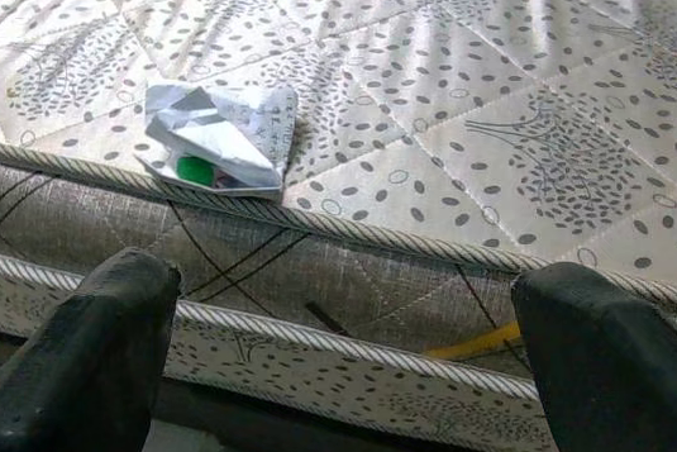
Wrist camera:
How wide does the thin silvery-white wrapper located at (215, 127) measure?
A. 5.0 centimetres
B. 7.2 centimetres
B. 7.2 centimetres
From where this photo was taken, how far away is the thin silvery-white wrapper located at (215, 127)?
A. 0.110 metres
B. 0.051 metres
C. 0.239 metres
C. 0.239 metres
